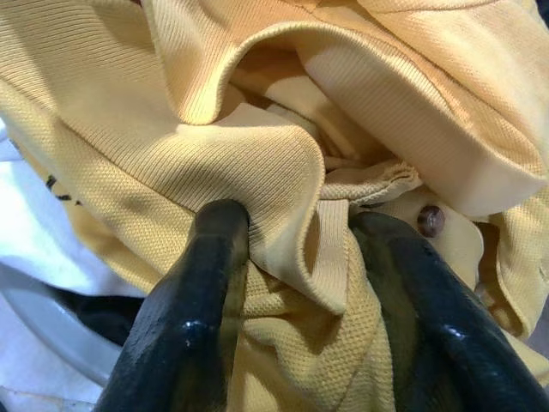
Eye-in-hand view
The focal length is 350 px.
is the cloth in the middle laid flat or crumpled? crumpled and bunched up
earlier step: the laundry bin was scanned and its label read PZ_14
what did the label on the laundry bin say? PZ_14
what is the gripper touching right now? its two dark fingers are touching a yellow knit garment.
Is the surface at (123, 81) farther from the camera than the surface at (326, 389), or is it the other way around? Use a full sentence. As for the surface at (123, 81) and the surface at (326, 389), the farther away is the surface at (123, 81).
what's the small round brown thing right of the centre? it looks like a button on the clothing.
